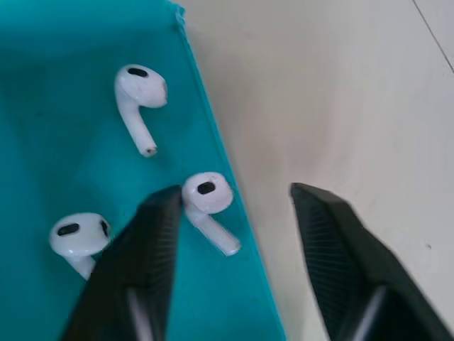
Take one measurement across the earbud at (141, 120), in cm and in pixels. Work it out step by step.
True size ~ 3.3 cm
Opposite edges: (141, 65), (141, 153)
Size in the image = 153 - 65 = 88 px
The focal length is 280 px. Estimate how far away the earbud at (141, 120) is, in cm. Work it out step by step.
Distance from the camera = focal length * true size / size in the image = 280 * 3.3 / 88 = 10.5 cm
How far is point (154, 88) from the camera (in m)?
0.103
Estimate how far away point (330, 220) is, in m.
0.071
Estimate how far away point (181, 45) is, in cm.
11.9
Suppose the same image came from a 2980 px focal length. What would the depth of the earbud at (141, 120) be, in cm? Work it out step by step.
Distance from the camera = focal length * true size / size in the image = 2980 * 3.3 / 88 = 111.8 cm
